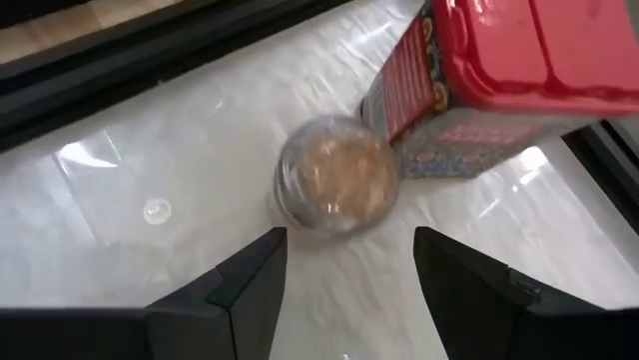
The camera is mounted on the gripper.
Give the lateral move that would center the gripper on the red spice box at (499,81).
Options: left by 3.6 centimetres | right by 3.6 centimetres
right by 3.6 centimetres
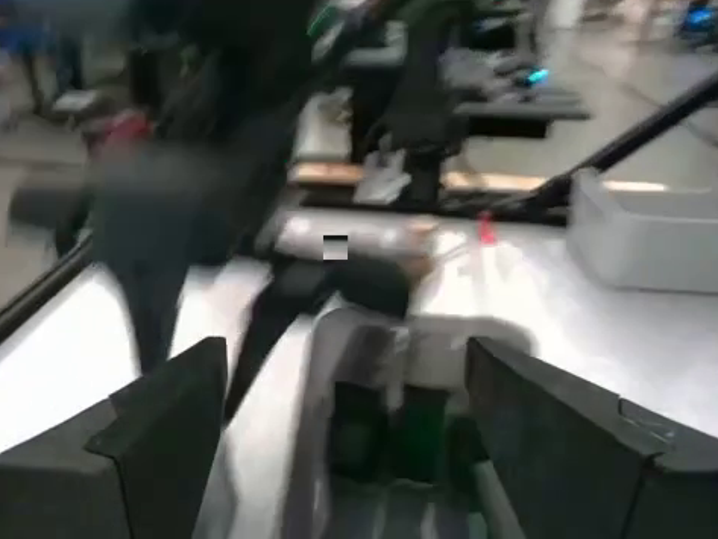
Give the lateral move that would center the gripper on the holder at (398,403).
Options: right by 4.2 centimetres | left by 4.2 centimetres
right by 4.2 centimetres
